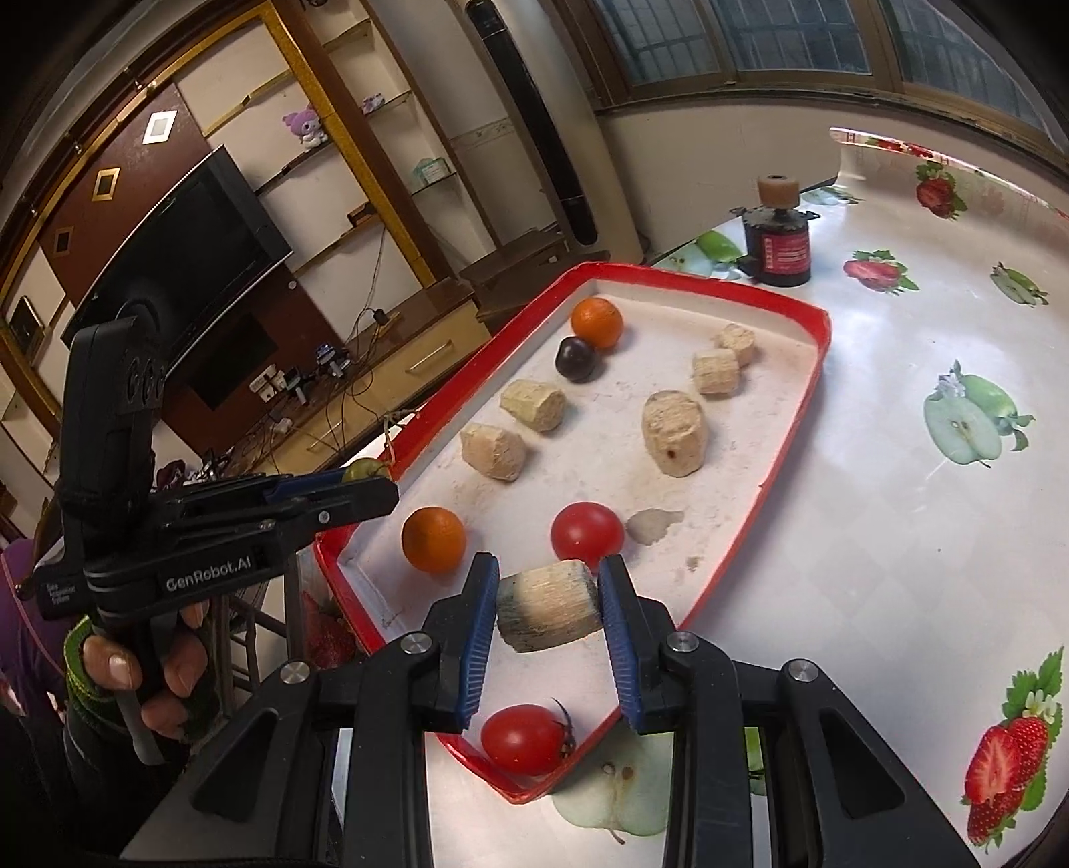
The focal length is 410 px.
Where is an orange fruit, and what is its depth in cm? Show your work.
Location: (432, 535)
Endpoints: (433, 507), (433, 573)
Apparent size = 573 - 507 = 66 px
True size ≈ 3.4 cm
Depth = focal length × true size / apparent size = 410 × 3.4 / 66 = 21.1 cm
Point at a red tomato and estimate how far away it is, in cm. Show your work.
Location: (588, 531)
Endpoints: (553, 521), (620, 547)
Apparent size = √((620 - 553)² + (547 - 521)²) = 72 px
True size ≈ 3.2 cm
Depth = focal length × true size / apparent size = 410 × 3.2 / 72 = 18.2 cm
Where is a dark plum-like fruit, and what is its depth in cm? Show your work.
Location: (576, 360)
Endpoints: (566, 378), (585, 341)
Apparent size = √((585 - 566)² + (378 - 341)²) = 42 px
True size ≈ 2.7 cm
Depth = focal length × true size / apparent size = 410 × 2.7 / 42 = 26.4 cm
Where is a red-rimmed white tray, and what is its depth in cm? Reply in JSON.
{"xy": [595, 456], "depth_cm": 22.8}
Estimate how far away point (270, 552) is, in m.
0.12
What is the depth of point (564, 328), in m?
0.31
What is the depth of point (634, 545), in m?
0.19
